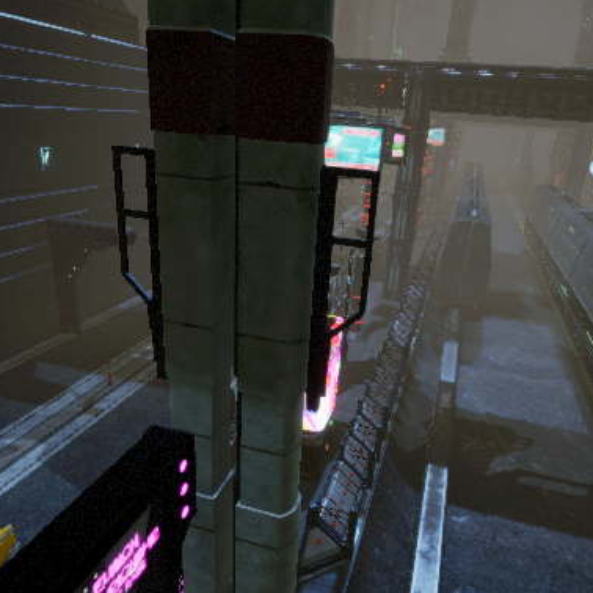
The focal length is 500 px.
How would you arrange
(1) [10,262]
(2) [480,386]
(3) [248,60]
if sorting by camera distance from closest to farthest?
(3) [248,60] < (1) [10,262] < (2) [480,386]

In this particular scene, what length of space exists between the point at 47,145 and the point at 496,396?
2079 cm

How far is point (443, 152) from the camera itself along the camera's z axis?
52.6m

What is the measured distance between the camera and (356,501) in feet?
42.2

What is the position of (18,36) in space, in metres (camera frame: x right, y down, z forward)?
(-9.56, -8.96, 18.15)

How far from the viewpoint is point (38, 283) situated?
20570 mm

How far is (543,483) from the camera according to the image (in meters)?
15.6

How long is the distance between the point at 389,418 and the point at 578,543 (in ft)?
20.8

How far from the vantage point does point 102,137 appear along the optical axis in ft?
75.8

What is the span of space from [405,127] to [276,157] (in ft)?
49.7

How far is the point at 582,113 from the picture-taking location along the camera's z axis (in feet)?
73.6

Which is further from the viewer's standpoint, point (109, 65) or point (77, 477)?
point (109, 65)

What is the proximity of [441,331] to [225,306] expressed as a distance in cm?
2164

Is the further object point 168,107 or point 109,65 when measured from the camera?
point 109,65

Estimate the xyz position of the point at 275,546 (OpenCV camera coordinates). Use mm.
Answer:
(-317, 3949, 7850)

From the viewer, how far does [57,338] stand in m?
21.7

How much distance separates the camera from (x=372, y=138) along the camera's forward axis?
1432 cm

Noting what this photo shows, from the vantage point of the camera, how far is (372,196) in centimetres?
606

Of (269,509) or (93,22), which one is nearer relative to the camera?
(269,509)

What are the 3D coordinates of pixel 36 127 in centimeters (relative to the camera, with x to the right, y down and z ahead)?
(-962, -628, 1946)

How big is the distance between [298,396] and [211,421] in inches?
58.1

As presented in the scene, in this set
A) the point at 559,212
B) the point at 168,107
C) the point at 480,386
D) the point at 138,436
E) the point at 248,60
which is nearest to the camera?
the point at 248,60

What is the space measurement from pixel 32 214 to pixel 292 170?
17.2 m
